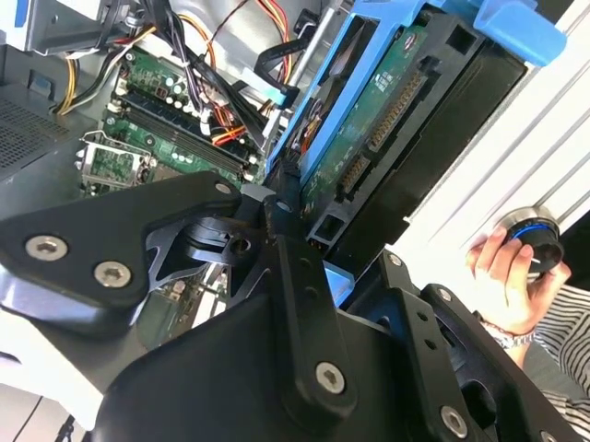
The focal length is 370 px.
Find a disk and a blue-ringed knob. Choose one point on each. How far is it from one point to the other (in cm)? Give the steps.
Disk: pixel (369, 129), depth ≈ 11.0 cm
Blue-ringed knob: pixel (534, 235), depth ≈ 41.3 cm
Difference across the image ≈ 25.6 cm
Depth difference = 41.3 - 11.0 = 30.3 cm
Distance = √(difference across the image² + depth difference²) = √(25.6² + 30.3²) = 39.7 cm
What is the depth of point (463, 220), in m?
0.450
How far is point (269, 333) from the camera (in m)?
0.074
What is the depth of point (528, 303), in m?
0.432
